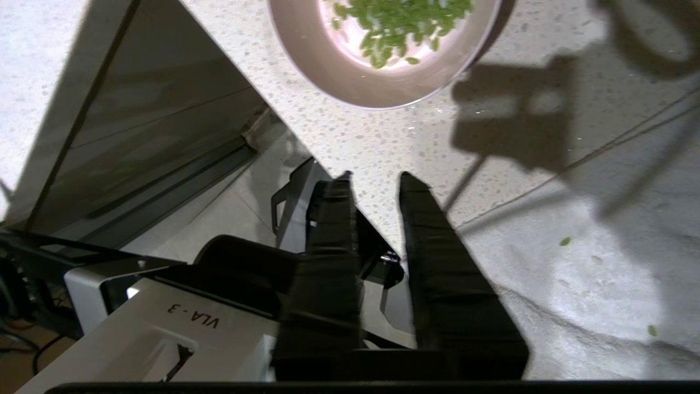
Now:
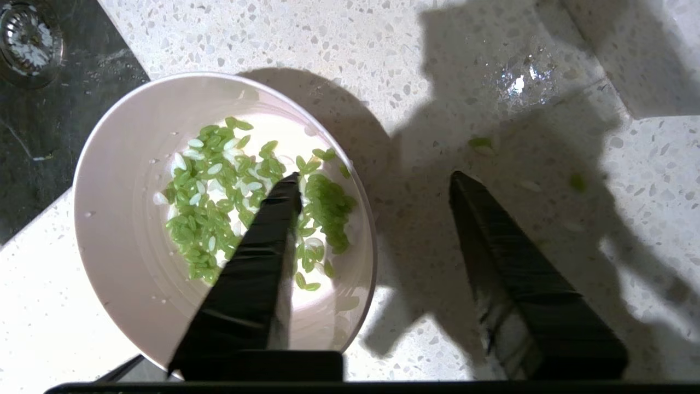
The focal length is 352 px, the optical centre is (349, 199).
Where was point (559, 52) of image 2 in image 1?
out of view
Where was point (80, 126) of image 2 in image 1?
out of view
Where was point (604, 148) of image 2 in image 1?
out of view
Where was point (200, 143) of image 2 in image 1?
out of view
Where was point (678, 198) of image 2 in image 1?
out of view
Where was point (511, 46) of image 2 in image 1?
out of view
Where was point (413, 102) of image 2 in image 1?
out of view
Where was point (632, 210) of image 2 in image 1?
out of view
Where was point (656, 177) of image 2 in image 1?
out of view
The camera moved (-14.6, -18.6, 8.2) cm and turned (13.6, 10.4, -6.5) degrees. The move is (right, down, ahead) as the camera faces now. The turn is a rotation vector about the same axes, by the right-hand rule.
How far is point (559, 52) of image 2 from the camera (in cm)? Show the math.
Match in image 1: out of view, so can't triangulate
Depth: about 13.2 cm
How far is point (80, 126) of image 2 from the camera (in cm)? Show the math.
Match in image 1: out of view, so can't triangulate
Depth: about 18.8 cm
